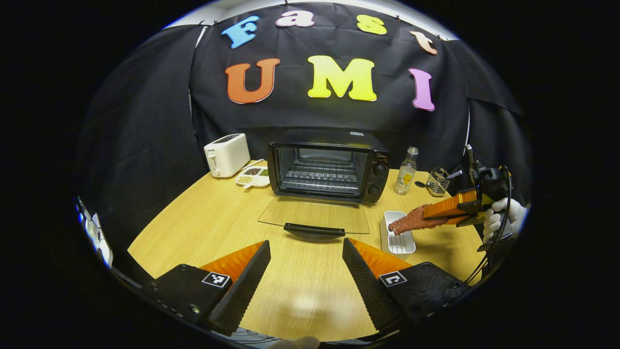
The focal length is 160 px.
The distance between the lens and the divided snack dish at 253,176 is 0.59 meters.
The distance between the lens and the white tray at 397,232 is 0.25 meters.
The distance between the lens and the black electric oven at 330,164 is 0.60 meters.
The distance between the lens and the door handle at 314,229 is 0.32 meters.
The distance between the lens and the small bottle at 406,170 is 0.44 meters.
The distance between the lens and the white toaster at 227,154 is 0.55 meters.
